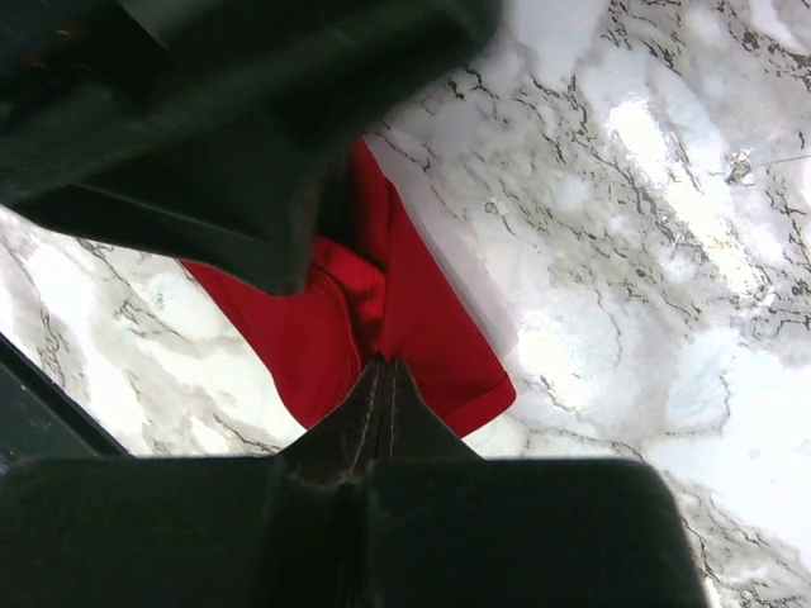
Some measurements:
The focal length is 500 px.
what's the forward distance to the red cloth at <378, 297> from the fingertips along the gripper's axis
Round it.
0.02 m.
